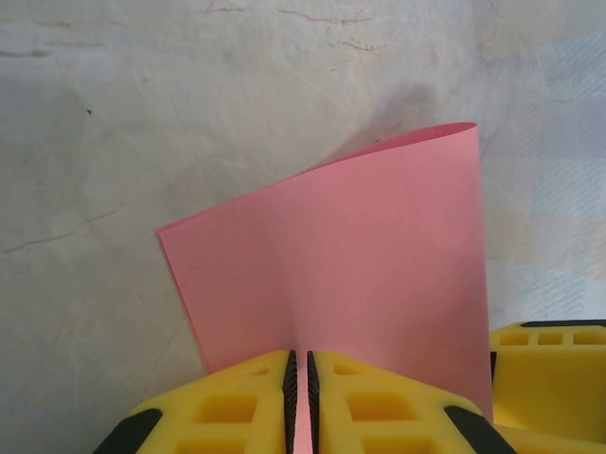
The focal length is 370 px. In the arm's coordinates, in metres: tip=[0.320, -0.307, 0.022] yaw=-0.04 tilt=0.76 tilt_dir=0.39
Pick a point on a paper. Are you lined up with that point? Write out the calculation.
Paper: at (352, 257)
Going straight down, the gripper lands at: (295, 365)
Gap right in the image ≈ 0.019 m
Gap up in the image ≈ 0.026 m
Image right, in the arm's axes = (cos(yaw), sin(yaw)) = (cos(-0.04), sin(-0.04)) = (0.999, -0.040)
Image up, in the arm's axes = (-sin(yaw), cos(yaw)) = (0.040, 0.999)
Move = gap right · image right + gap up · image up = 0.019 · (0.999, -0.040) + 0.026 · (0.040, 0.999) = (0.020, 0.025) m
Target = tip + move = (0.320, -0.307) + (0.020, 0.025) = (0.340, -0.282) m
Distance to move = √(0.020² + 0.025²) = 0.032 m
Lined up (within 0.02 m)? 0.032 ≥ 0.02, so no
